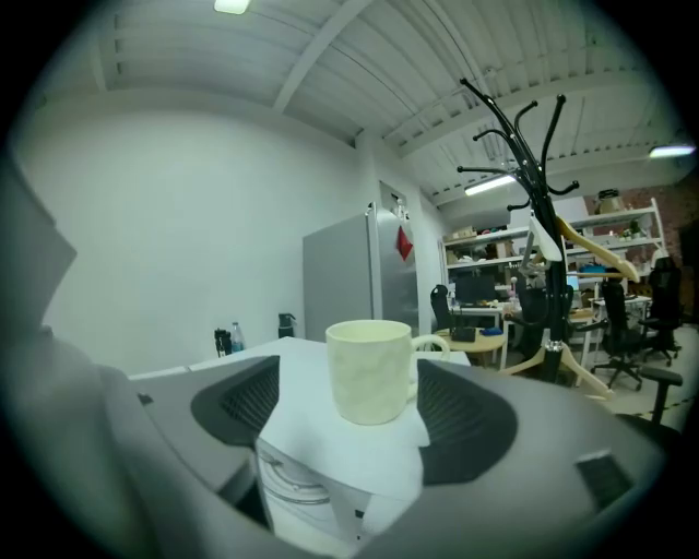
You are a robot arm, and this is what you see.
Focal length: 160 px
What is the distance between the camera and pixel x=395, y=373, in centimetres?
12.7 cm
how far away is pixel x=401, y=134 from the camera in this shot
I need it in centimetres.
161.3 cm
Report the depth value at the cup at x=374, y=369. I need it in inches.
4.8 in
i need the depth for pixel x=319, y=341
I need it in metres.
0.916 m
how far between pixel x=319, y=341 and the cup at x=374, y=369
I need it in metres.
0.869 m
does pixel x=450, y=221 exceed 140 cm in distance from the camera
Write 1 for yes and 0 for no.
1
